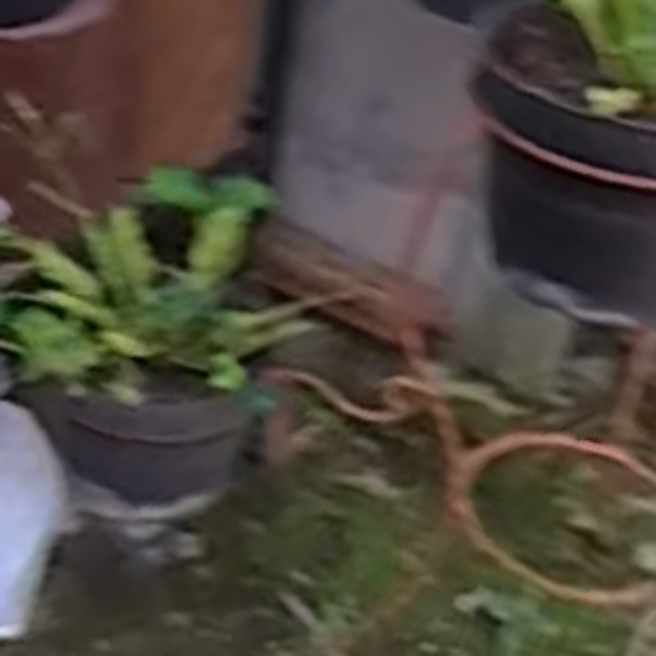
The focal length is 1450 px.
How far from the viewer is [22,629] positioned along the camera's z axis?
1.218 meters

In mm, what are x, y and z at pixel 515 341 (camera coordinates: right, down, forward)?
(202, 15, 1568)

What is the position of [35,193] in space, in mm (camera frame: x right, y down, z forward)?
(-209, -96, 1035)

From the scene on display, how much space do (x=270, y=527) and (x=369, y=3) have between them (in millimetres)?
531

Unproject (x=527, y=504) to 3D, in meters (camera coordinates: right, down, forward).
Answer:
(0.200, 0.176, 1.469)

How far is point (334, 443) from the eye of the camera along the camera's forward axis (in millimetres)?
1506

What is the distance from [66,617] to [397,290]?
17.01 inches

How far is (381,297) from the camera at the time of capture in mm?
1404

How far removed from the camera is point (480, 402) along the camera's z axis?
1.486 m

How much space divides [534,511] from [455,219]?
31.6cm

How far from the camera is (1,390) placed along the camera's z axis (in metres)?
1.280

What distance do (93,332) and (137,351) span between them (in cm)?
3.3

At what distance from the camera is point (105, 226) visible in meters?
1.049

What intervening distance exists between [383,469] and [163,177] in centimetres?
64.1

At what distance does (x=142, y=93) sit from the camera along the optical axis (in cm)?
113.7

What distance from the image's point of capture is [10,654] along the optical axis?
1.238 meters

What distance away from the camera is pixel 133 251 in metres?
1.047
